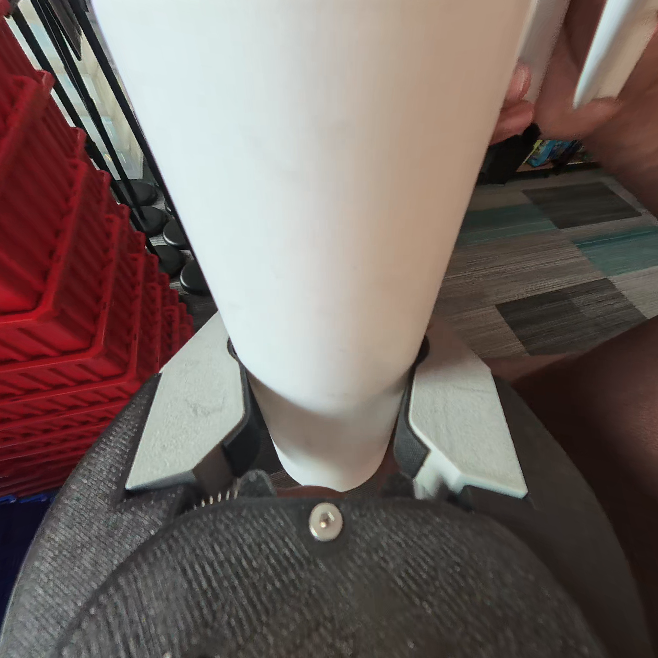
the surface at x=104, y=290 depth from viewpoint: 40.0 centimeters
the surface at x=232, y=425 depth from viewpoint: 7.1 centimeters
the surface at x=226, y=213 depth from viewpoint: 5.0 centimeters
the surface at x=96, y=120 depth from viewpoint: 113.1 centimeters
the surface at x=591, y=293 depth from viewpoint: 172.3 centimeters
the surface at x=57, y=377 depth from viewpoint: 38.9 centimeters
